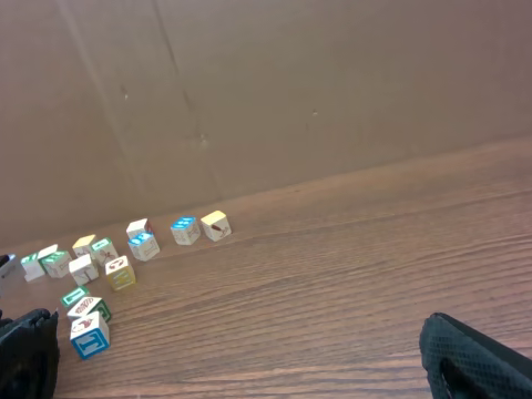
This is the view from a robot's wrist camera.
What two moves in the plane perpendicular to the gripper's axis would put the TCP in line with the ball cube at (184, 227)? 9.8 centimetres left / 18.7 centimetres down
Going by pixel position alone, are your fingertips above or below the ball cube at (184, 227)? below
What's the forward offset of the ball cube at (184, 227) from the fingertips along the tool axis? 38.9 centimetres
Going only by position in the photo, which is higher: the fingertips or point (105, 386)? the fingertips
